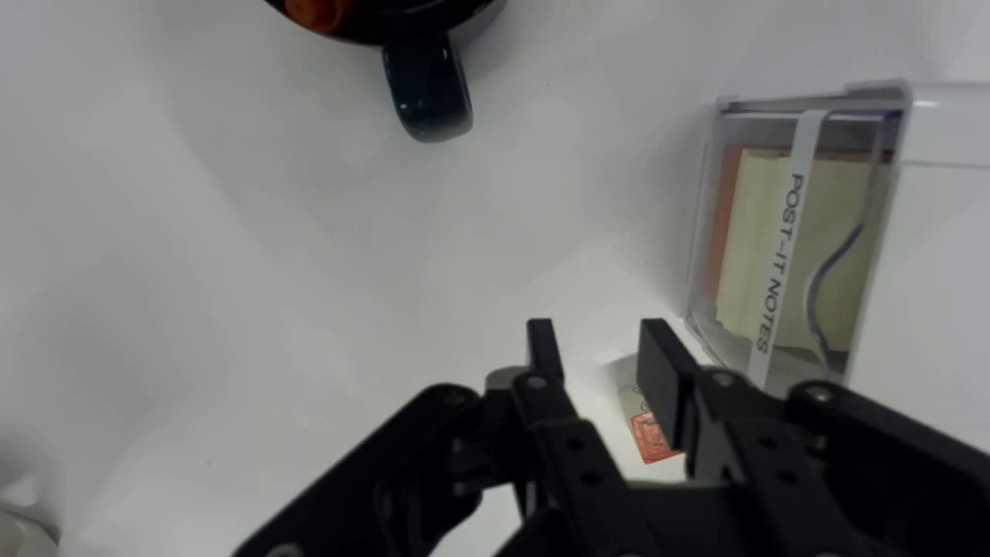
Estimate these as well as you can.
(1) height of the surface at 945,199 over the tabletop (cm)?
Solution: 13.8
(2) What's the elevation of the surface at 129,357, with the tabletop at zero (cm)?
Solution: 0.0
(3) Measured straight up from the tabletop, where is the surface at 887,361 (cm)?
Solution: 13.9
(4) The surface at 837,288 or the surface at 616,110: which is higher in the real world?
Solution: surface at 837,288
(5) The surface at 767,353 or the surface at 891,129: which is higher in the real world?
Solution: surface at 891,129
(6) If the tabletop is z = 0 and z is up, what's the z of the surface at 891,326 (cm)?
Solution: 13.9
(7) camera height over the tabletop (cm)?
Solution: 28.6
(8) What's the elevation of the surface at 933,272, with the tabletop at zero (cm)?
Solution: 13.8
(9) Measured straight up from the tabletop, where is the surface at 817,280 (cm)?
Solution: 12.1
